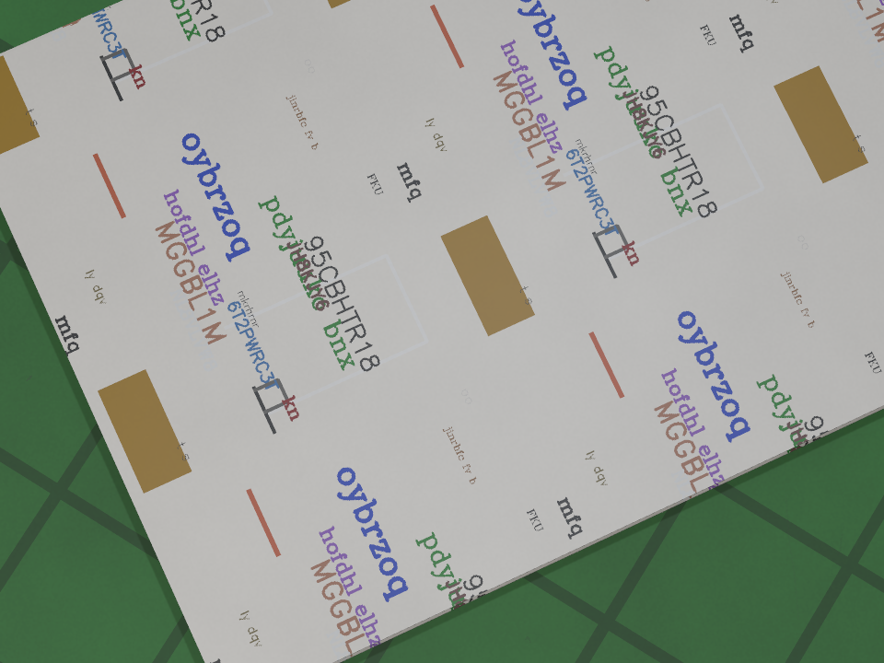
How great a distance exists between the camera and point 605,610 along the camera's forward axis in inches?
23.72

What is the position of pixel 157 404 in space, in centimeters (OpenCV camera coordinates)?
(-6.5, 1.7, 59.8)

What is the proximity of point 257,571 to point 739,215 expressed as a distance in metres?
0.138

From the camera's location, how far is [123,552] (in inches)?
23.71

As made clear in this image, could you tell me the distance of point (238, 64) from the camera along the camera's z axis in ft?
2.013

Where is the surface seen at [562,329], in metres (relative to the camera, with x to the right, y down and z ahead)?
(0.028, -0.001, 0.604)

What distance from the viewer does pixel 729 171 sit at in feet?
2.007

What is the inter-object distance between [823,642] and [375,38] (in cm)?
17.4

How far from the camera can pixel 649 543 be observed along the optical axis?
0.606m

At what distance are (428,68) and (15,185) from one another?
0.099 metres

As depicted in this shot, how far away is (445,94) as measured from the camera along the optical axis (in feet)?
2.012

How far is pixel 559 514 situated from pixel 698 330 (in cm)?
5.3

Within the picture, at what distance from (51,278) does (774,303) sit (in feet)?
0.545

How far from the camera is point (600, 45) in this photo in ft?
2.023

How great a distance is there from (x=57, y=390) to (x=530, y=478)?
0.365ft

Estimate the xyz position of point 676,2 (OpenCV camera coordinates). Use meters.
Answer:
(0.055, -0.077, 0.619)

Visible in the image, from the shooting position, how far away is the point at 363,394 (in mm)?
600

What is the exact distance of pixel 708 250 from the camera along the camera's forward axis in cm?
60.8
